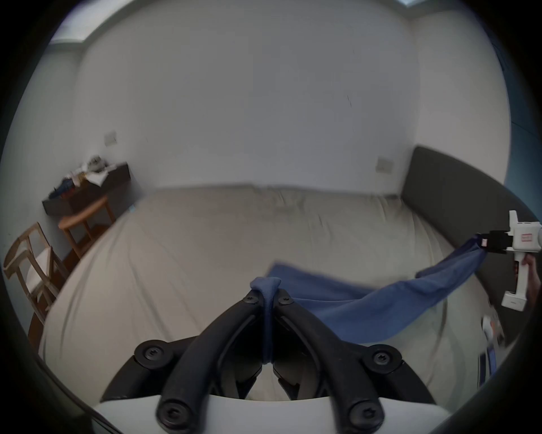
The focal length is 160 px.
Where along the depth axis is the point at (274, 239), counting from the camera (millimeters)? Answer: ~611 millimeters
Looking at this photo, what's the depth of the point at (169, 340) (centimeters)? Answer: ~25.4 centimeters
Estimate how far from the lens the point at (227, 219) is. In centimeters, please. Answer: ~71.8 centimeters
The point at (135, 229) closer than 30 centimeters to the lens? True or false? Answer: false
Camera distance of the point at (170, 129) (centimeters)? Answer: ~84.8 centimeters
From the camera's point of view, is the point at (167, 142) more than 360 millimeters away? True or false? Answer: true
